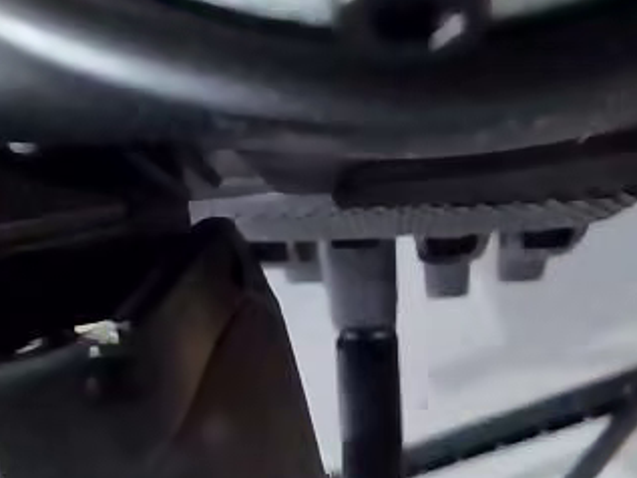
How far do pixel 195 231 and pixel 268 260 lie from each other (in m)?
0.048

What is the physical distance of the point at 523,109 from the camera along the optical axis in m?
0.060

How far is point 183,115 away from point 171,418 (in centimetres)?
2.9

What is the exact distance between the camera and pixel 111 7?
56 millimetres

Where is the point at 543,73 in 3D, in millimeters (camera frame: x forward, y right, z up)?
(59, 21, 15)

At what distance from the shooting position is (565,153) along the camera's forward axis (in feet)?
0.227

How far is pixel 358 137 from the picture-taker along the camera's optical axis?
0.062 m

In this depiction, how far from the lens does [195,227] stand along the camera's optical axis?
7.5 centimetres

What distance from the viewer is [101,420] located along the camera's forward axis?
55 mm

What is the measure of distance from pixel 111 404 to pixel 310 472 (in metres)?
0.033

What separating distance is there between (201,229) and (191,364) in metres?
0.019

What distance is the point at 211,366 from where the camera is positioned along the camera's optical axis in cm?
6.5

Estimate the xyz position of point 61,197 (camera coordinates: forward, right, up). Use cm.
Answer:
(6.9, -2.8, 0.4)

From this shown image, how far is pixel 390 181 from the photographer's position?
74 mm

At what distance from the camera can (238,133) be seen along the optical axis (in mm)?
62

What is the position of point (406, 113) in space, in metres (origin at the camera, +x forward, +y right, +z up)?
(0.060, 0.009, 0.012)

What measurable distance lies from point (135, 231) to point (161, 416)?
0.073 feet

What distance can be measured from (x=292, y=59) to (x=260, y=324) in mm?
32
